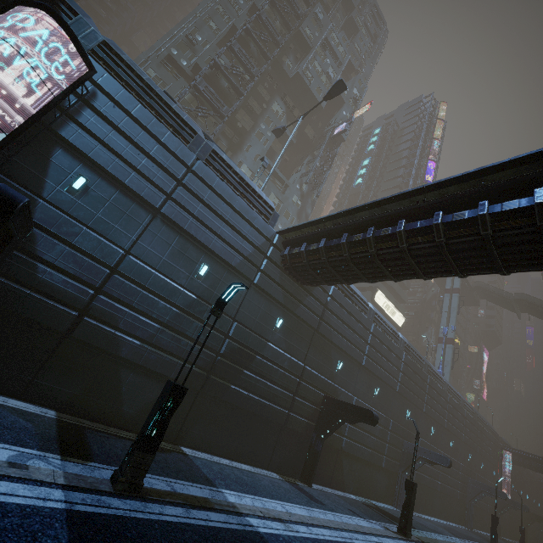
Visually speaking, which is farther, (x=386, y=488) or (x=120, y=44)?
(x=120, y=44)

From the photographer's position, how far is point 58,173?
10094mm

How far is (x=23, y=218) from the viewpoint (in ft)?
24.7

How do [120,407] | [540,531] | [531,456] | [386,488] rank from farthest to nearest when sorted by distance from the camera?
[540,531] → [531,456] → [386,488] → [120,407]

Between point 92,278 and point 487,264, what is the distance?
14.6 metres

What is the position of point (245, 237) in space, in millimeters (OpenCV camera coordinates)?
(-1437, -1861, 15078)

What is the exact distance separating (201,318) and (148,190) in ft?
20.5

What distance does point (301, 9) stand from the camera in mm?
43312

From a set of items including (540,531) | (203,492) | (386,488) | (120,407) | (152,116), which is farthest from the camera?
(540,531)

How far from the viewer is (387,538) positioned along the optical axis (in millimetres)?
12508

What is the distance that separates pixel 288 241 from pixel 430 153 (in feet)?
212

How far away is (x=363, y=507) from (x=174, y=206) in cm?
2049

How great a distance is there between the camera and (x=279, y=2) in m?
41.1

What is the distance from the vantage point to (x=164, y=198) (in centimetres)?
1233

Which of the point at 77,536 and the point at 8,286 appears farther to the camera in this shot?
the point at 8,286

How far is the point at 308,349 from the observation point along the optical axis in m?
17.7

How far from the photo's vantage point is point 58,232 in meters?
9.77

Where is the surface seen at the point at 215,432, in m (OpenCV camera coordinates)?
(-2.69, 7.78, 13.13)

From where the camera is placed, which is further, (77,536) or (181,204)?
(181,204)

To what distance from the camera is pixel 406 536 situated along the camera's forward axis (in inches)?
546

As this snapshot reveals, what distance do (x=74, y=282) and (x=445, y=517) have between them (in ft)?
133

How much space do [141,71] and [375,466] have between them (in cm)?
2978

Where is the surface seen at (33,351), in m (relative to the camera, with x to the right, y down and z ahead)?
(-8.09, 2.72, 9.23)
